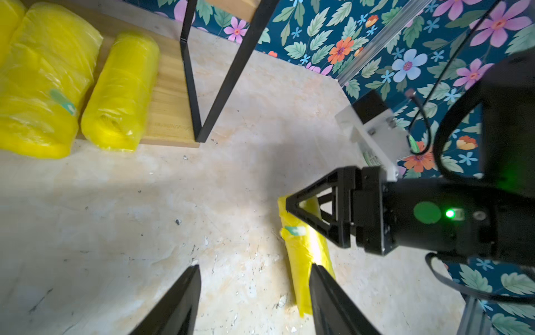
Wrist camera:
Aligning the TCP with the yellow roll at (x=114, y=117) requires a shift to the left.
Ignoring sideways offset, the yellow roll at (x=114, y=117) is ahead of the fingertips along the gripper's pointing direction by 11.1 centimetres.
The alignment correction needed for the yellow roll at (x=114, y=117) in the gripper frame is 13.3 centimetres to the left and 5.0 centimetres up.
